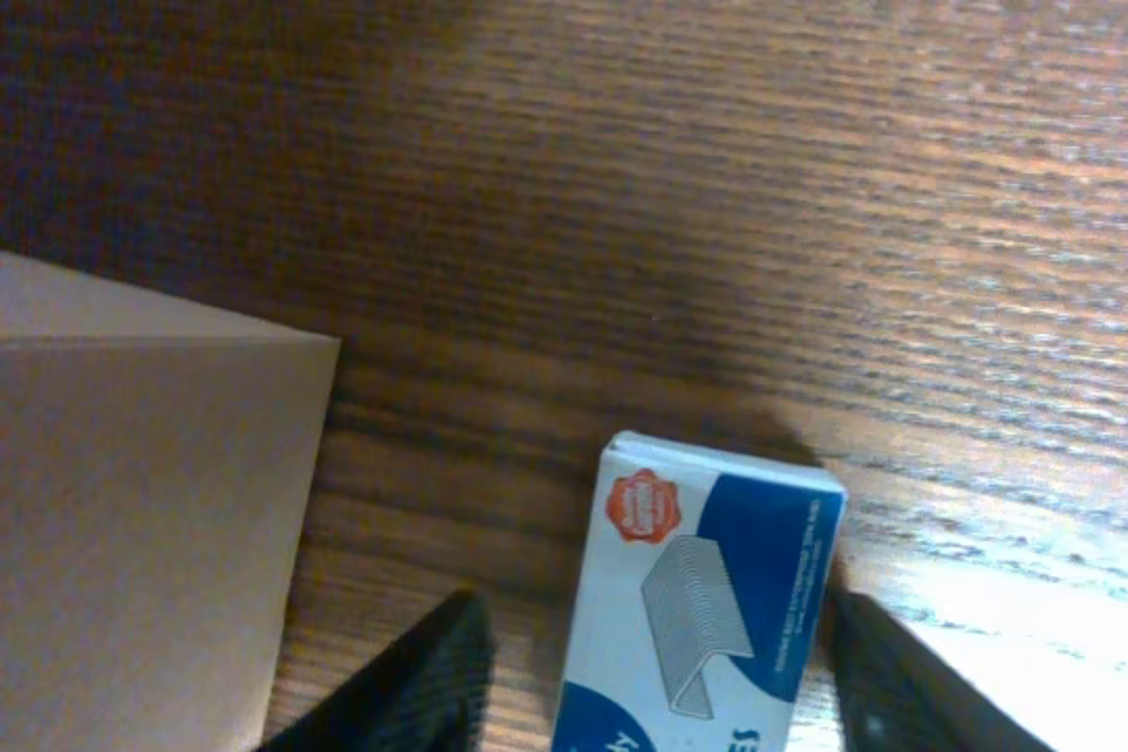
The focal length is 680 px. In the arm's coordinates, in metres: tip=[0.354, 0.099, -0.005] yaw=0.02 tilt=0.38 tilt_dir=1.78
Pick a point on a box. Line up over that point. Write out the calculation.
Box: at (713, 521)
Going straight down, the gripper lands at: (660, 622)
Error right in the image: about 0.006 m
Error up in the image: about 0.018 m
Image right, in the arm's axes = (cos(yaw), sin(yaw)) = (cos(0.02), sin(0.02)) = (1.000, 0.020)
Image up, in the arm's axes = (-sin(yaw), cos(yaw)) = (-0.020, 1.000)
Move = error right * image right + error up * image up = 0.006 * (1.000, 0.020) + 0.018 * (-0.020, 1.000) = (0.006, 0.018) m
Goal = tip + move = (0.354, 0.099) + (0.006, 0.018) = (0.360, 0.117) m
Distance to move = sqrt(0.006^2 + 0.018^2) = 0.019 m
Lined up before moving (within 0.02 m)? 0.019 < 0.02, so yes
